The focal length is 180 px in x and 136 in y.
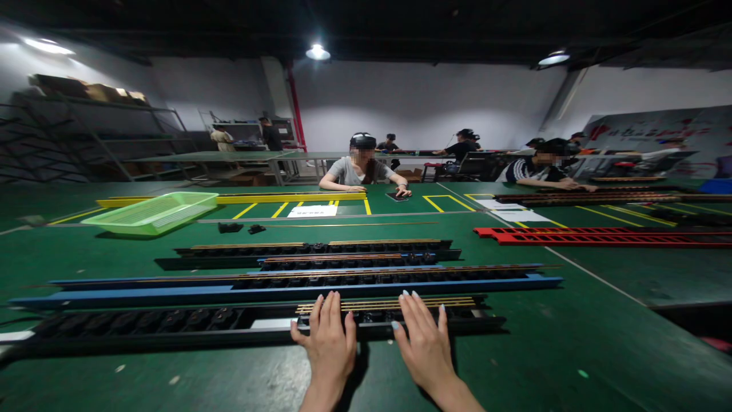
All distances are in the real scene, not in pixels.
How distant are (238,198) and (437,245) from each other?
1.053 m

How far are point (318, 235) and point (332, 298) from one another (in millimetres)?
388

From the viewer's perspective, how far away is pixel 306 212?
3.005 ft

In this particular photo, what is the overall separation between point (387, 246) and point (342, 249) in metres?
0.138

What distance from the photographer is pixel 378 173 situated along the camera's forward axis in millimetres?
1512

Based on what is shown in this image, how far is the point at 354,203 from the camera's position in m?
1.035

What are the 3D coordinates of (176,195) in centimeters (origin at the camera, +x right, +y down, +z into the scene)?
(-113.1, -7.7, 104.3)

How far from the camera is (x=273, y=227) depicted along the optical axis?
0.784 m

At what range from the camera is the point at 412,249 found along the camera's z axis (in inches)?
21.63

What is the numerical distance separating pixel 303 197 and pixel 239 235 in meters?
0.392

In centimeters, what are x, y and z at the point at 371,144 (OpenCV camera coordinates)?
(0.8, -55.5, 123.3)

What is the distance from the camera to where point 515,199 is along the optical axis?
1083mm

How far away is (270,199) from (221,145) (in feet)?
25.139

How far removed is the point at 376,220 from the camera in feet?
2.734

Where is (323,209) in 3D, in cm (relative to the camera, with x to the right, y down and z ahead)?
(-24.8, 3.0, 95.6)

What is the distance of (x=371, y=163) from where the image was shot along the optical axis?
1389 millimetres

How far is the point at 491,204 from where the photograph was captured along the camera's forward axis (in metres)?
1.048
